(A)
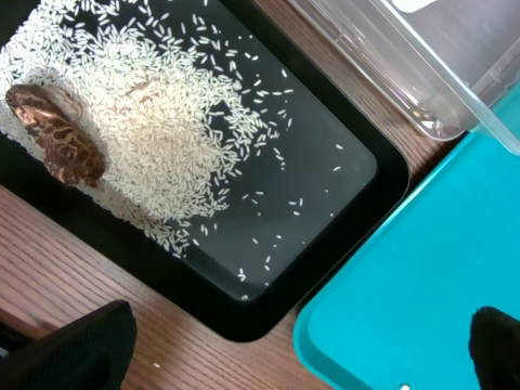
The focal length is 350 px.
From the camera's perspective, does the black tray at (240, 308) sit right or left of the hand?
left
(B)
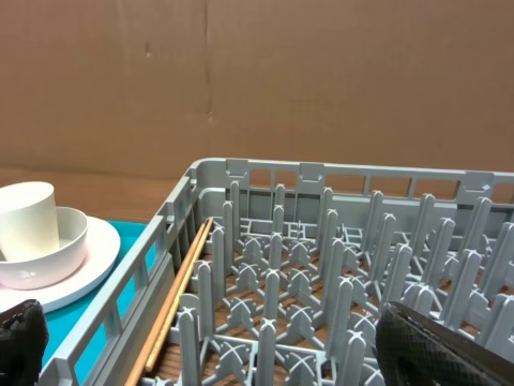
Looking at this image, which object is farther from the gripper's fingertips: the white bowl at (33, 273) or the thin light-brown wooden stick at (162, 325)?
the white bowl
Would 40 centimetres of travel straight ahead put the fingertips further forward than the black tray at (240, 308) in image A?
yes
